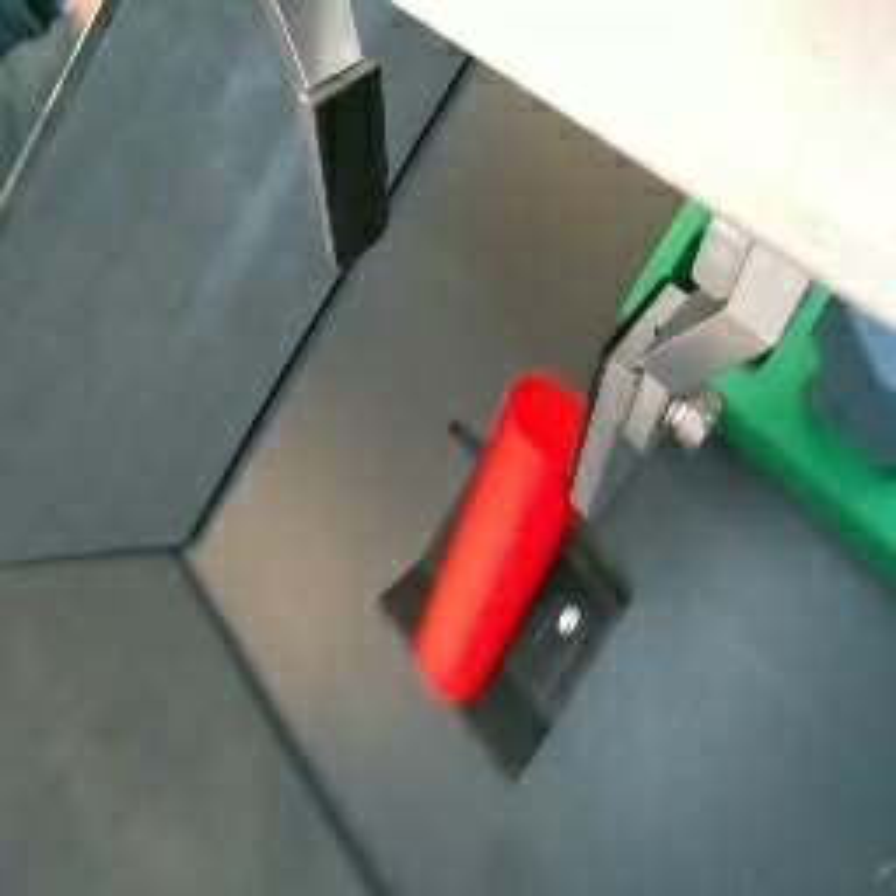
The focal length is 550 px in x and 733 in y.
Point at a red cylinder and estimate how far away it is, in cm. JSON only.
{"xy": [519, 512], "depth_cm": 25.3}
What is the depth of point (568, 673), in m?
0.339
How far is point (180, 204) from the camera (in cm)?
40.6
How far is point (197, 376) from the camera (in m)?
0.436
